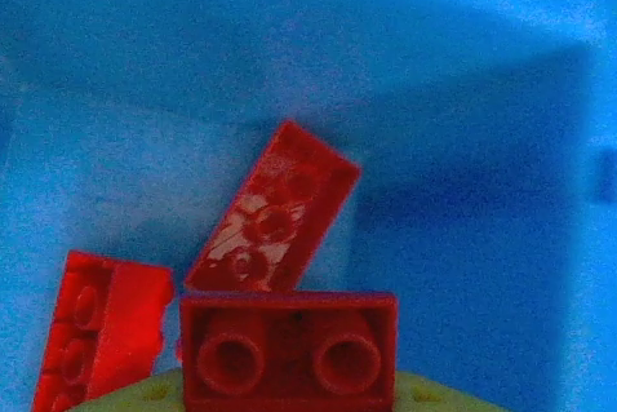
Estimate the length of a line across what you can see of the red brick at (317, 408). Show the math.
True size ≈ 3.0 cm
Edge pixels: (185, 408), (393, 408)
Size in the image = 393 - 185 = 208 px
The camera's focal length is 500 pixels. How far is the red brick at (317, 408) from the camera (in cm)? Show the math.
Distance from the camera = focal length × true size / size in the image = 500 × 3.0 / 208 = 7.2 cm
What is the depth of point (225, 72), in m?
0.133
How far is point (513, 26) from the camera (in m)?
0.090
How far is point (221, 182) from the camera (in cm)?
18.2
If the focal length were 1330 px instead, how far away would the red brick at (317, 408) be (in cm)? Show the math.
Distance from the camera = focal length × true size / size in the image = 1330 × 3.0 / 208 = 19.2 cm
